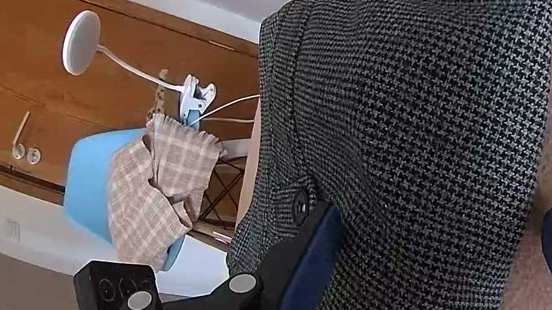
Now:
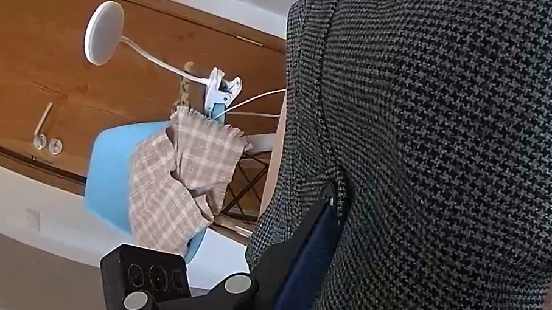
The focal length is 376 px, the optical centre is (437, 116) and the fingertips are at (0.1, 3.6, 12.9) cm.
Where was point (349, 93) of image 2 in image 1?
[319, 110]
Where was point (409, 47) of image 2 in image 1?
[371, 70]
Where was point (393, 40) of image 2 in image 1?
[357, 63]
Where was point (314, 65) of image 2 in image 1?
[286, 81]
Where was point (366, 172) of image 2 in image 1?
[335, 180]
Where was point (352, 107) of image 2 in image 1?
[321, 123]
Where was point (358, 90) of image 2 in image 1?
[327, 107]
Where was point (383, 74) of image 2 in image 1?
[348, 94]
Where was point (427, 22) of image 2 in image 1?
[386, 46]
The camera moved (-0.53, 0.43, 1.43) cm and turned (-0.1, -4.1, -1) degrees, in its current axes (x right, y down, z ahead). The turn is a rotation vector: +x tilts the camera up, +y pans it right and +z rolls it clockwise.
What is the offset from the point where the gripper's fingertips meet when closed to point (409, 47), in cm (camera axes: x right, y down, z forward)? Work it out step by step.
Match in image 1: (371, 70)
Lens distortion: small
With the camera's turn undone = (371, 70) rotated by (0.1, 4.1, 1) degrees = (399, 69)
Parallax in y = 69 - 47 = 22 px
Pixels from centre = 69 - 116 = -47 px
Depth = (focal length * move down - pixels from centre * move ahead) / parallax = (376 * 0.43 - (-47) * 1.43) / 22 = (161.68 - (-67.21)) / 22 = 228.89 / 22 = 10.4 cm
Right of the camera = (x - centre x) * depth / focal length = (409 - 437) * 10.4 / 376 = -0.8 cm
Down from the camera = (y - centre y) * depth / focal length = (47 - 116) * 10.4 / 376 = -1.9 cm
From the fingertips = (right, down, depth) - fingertips = (-0.8, -1.9, 10.4) - (0.1, 3.6, 12.9) = (-0.9, -5.5, -2.5) cm
Between the fingers? no
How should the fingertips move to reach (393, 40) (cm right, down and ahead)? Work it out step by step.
Match in image 1: (357, 63)
Lens distortion: small
With the camera's turn undone = (357, 63) rotated by (0.1, 4.1, 1) degrees = (386, 62)
Parallax in y = 62 - 40 = 22 px
Pixels from centre = 62 - 116 = -54 px
Depth = (focal length * move down - pixels from centre * move ahead) / parallax = (376 * 0.43 - (-54) * 1.43) / 22 = (161.68 - (-77.22)) / 22 = 238.9 / 22 = 10.9 cm
Right of the camera = (x - centre x) * depth / focal length = (393 - 437) * 10.9 / 376 = -1.3 cm
Down from the camera = (y - centre y) * depth / focal length = (40 - 116) * 10.9 / 376 = -2.2 cm
From the fingertips = (right, down, depth) - fingertips = (-1.3, -2.2, 10.9) - (0.1, 3.6, 12.9) = (-1.4, -5.8, -2.0) cm
Between the fingers? no
